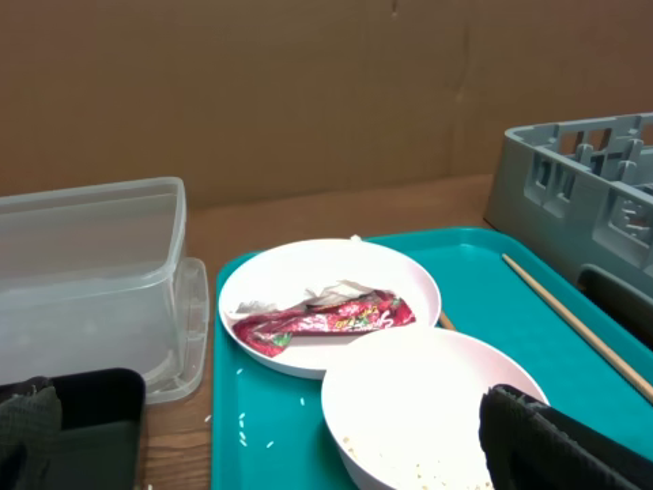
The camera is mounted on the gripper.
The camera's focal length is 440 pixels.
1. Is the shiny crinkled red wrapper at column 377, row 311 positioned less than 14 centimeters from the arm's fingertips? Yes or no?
no
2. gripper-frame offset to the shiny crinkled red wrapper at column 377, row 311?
right: 8.2 centimeters, then down: 12.6 centimeters, then forward: 22.0 centimeters
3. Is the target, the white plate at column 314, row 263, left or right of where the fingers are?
right
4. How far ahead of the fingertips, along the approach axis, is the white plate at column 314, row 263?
32.0 centimeters
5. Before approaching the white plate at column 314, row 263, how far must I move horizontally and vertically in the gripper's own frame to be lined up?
right: 4.1 centimeters, then down: 13.8 centimeters
